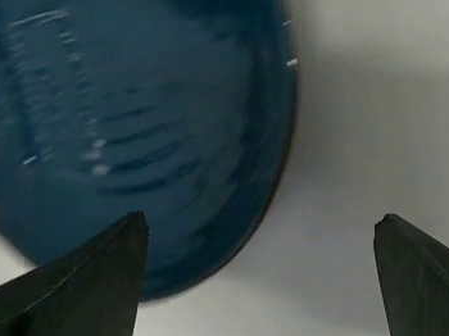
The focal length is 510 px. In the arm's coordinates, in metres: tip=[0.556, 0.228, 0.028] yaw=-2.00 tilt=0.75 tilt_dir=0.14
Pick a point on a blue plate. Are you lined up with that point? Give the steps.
Blue plate: pixel (94, 131)
Going straight down, the gripper lands at: (295, 196)
Gap right in the picture: about -0.071 m
Gap up in the picture: about 0.019 m
Picture right, in the arm's axes = (cos(yaw), sin(yaw)) = (cos(-2.00), sin(-2.00)) = (-0.416, -0.909)
Picture up, in the arm's axes = (-sin(yaw), cos(yaw)) = (0.909, -0.416)
Move = gap right * picture right + gap up * picture up = -0.071 * (-0.416, -0.909) + 0.019 * (0.909, -0.416) = (0.047, 0.057) m
New position = tip + move = (0.556, 0.228) + (0.047, 0.057) = (0.603, 0.285) m
Distance to move = sqrt(0.047^2 + 0.057^2) = 0.074 m
Lined up (within 0.02 m)? 0.074 >= 0.02, so no
